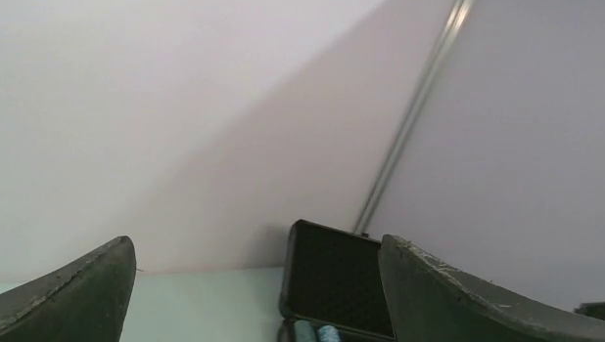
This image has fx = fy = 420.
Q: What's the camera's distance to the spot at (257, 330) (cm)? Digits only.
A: 79.7
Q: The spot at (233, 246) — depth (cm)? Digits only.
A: 93.8
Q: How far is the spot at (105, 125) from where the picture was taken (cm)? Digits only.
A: 65.6
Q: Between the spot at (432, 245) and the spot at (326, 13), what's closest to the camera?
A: spot at (326, 13)
